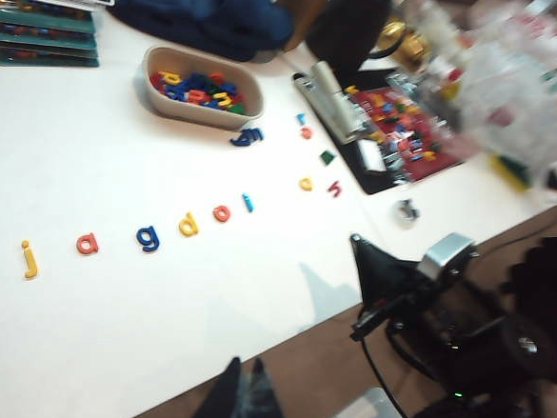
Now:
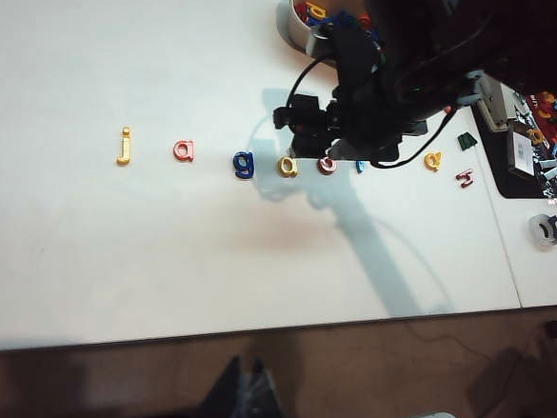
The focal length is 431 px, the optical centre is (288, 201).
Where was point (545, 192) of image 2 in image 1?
[396, 181]
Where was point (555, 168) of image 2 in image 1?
[398, 159]
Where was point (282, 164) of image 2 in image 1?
[182, 226]
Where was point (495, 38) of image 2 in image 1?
moved
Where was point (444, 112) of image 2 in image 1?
[303, 138]
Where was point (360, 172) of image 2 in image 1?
[251, 211]
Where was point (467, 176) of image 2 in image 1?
[335, 187]
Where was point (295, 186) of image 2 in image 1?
[200, 241]
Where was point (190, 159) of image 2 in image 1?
[96, 250]
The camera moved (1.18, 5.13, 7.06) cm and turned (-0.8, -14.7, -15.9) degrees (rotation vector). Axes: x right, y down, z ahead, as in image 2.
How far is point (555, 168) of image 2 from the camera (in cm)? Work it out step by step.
Match in image 1: (398, 159)
Lens distortion: small
Corrected for the turn = (398, 159) rotated by (0.8, 14.7, 15.9) degrees = (535, 200)
Disparity in y = 200 - 168 = 32 px
Pixels from centre = 200 - 201 = -1 px
Depth = (focal length · move down - pixels from centre · move ahead) / disparity = (431 · 5.13 - (-1) · 7.06) / 32 = (2211.03 - (-7.06)) / 32 = 2218.09 / 32 = 69.3 cm
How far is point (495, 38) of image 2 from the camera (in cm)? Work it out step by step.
Match in image 1: it moved, so can't triangulate
Depth by eye ≈ 23.1 cm
